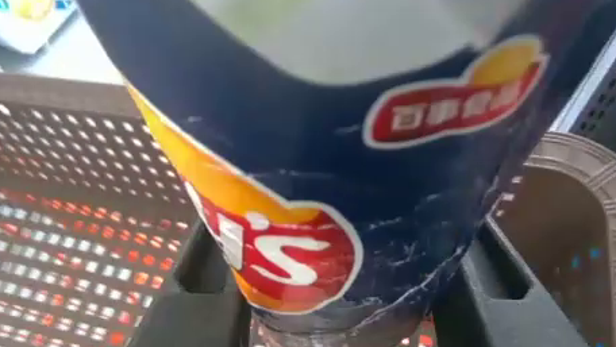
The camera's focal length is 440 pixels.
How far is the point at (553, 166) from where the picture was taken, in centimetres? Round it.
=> About 17 centimetres from the camera.
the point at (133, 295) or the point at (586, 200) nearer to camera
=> The point at (586, 200) is in front.
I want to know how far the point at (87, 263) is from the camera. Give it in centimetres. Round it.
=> Around 26 centimetres.
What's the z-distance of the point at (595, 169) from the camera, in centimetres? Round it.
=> It's roughly 16 centimetres from the lens.
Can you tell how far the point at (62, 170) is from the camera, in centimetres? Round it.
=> About 27 centimetres from the camera.
